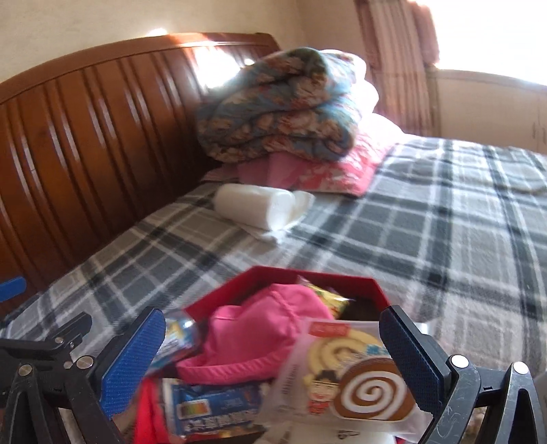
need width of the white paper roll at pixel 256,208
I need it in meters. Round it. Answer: Probably around 0.07 m.
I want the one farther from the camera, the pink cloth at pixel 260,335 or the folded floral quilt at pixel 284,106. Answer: Probably the folded floral quilt.
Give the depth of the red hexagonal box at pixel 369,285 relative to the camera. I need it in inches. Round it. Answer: Somewhere near 10 in.
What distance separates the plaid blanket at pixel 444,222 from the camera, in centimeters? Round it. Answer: Around 36 cm.
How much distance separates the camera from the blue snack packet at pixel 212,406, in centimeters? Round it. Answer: 18 cm.
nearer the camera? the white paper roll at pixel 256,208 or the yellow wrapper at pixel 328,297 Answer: Going with the yellow wrapper.
